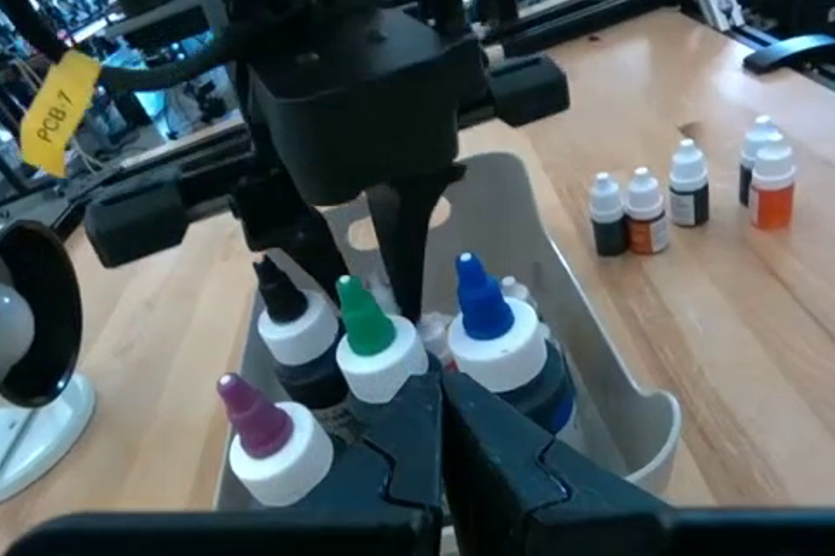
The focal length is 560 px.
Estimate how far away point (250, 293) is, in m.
0.43
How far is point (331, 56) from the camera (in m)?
0.15
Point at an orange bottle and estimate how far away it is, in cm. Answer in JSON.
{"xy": [775, 168], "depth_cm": 27.0}
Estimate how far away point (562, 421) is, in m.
0.17
